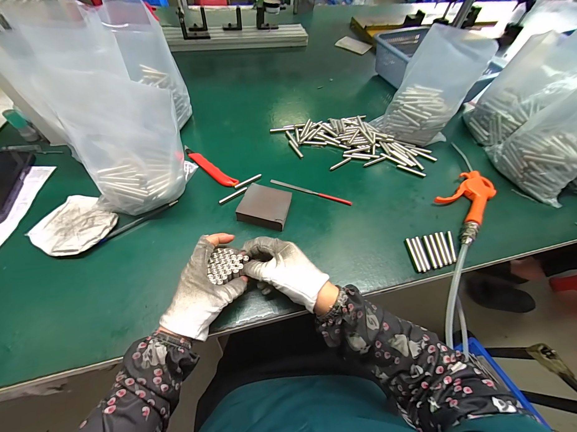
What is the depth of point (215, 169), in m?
0.477
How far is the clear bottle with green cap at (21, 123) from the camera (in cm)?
48.8
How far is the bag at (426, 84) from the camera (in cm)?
51.3
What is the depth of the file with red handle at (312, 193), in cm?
46.4
